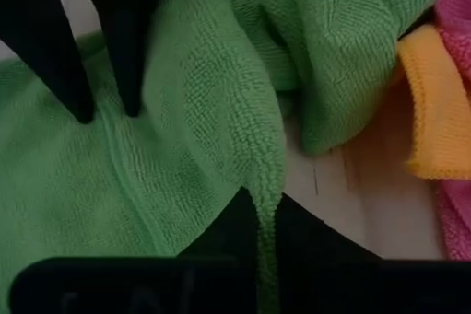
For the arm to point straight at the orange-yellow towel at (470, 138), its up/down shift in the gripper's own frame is 1.7 centimeters up.
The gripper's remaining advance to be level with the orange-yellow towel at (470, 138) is 2.4 centimeters.
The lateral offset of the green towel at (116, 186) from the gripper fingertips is 7.1 centimeters to the left.
